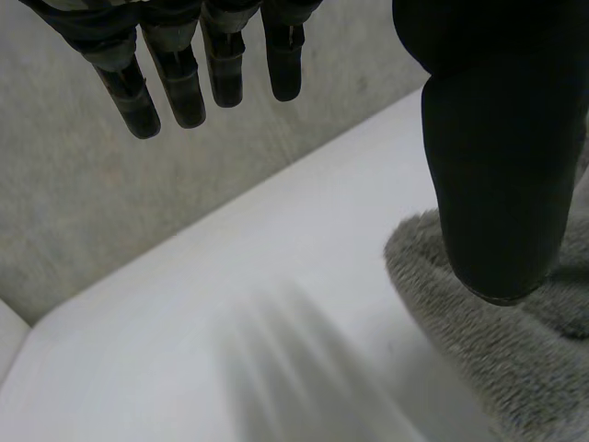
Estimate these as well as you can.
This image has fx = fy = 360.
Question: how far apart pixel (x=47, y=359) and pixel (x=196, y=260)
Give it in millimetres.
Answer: About 235 mm.

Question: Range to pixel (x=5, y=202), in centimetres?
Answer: I'd say 57.8 cm.

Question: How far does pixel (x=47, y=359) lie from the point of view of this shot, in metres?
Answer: Depth: 0.485 m.

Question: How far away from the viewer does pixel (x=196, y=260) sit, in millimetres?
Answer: 544 mm or so.

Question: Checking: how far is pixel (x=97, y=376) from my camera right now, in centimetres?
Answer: About 39.2 cm from the camera.

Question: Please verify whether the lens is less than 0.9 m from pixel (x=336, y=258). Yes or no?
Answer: yes

